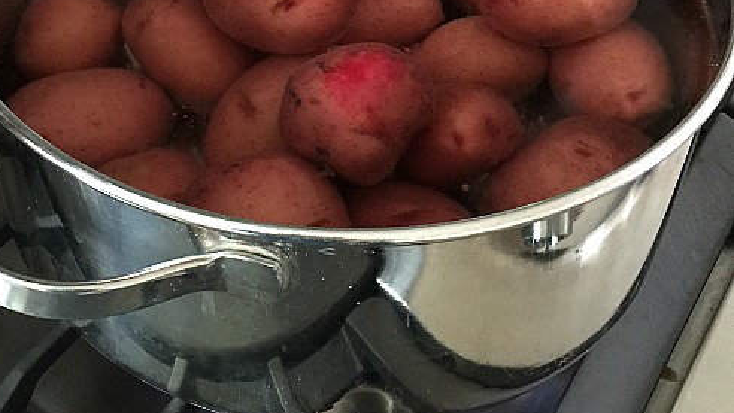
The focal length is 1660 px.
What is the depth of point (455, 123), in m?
0.650
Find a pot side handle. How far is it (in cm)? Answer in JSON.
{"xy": [67, 292], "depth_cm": 58.7}
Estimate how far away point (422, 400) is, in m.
0.634
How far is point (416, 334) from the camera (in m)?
0.608
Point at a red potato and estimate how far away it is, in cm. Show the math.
Pixel: (561, 161)
Endpoints: (481, 196), (640, 131)
Size in pixels = √((640 - 481)² + (196 - 131)²) = 172 px
Physical size ≈ 6.6 cm
Distance from the camera = focal length · physical size / size in pixels = 1660 · 6.6 / 172 = 63.7 cm
